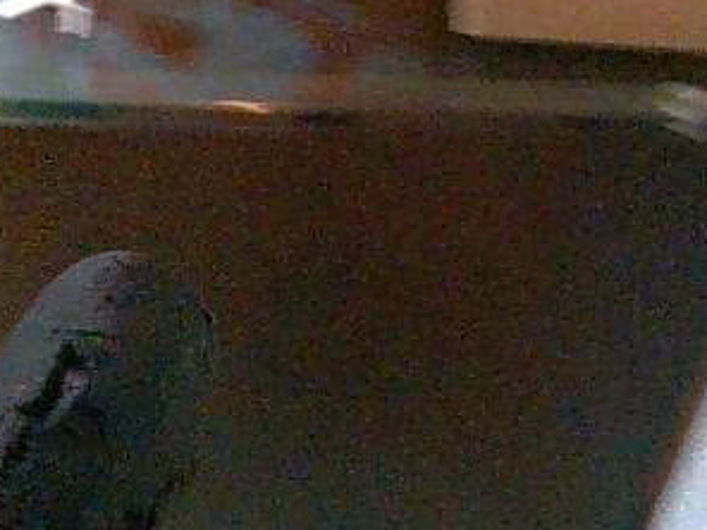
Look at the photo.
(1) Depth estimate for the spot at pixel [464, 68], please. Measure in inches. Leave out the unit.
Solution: 18.1
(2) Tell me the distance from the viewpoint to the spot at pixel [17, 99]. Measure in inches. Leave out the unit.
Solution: 17.6
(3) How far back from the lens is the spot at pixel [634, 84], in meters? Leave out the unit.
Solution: 0.451
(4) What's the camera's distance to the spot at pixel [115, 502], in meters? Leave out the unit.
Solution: 0.075
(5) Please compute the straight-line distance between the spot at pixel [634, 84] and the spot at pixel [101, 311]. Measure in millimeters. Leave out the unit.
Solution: 409
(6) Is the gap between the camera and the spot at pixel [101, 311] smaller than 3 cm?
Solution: No.
